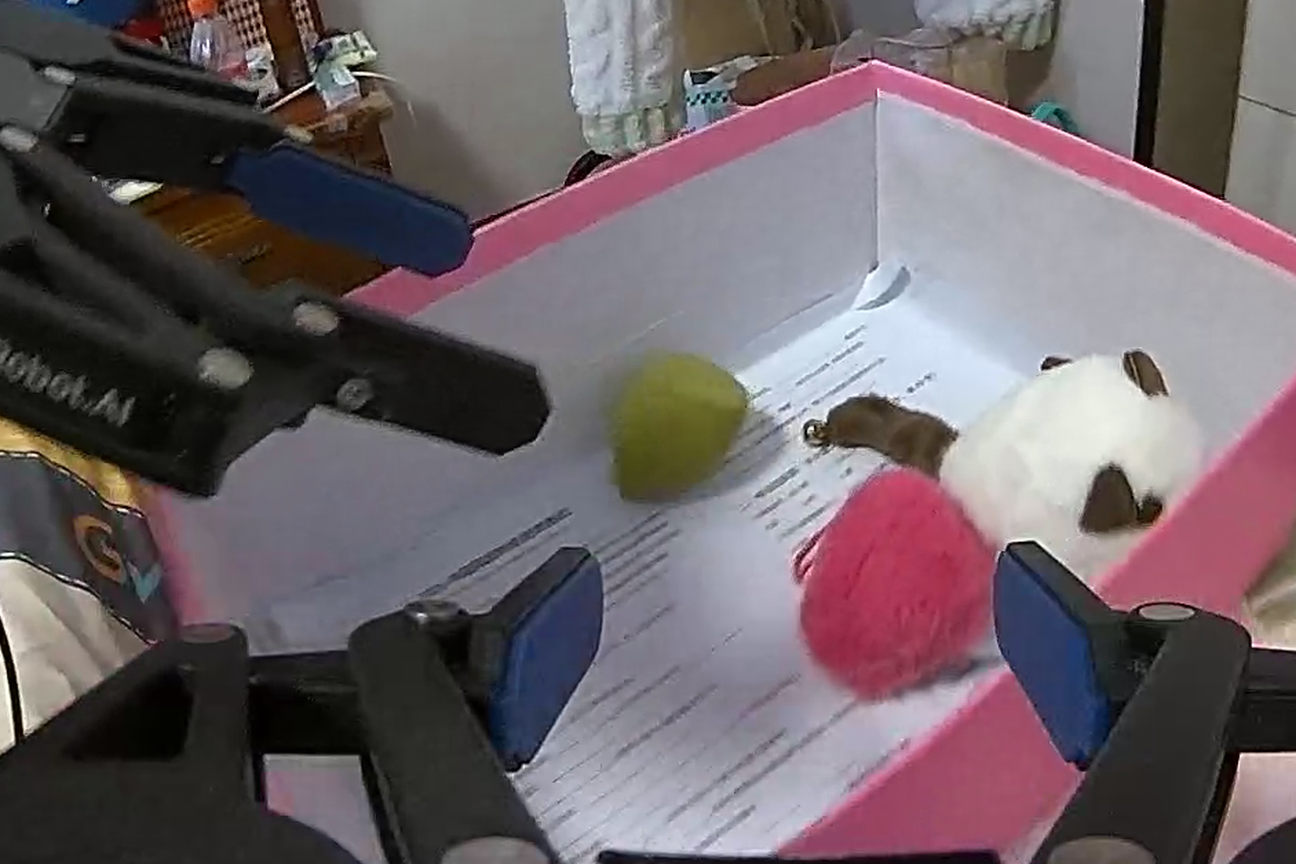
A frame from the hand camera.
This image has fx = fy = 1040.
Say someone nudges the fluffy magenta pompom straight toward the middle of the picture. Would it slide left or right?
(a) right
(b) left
b
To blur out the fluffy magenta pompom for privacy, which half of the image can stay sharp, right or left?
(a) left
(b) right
a
